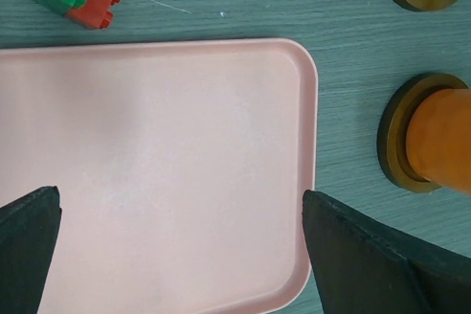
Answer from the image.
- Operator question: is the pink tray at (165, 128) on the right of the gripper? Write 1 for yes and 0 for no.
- 0
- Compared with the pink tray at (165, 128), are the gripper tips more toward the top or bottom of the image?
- bottom
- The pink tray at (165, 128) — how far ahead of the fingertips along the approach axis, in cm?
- 11.3 centimeters
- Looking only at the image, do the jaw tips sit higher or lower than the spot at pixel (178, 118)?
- lower
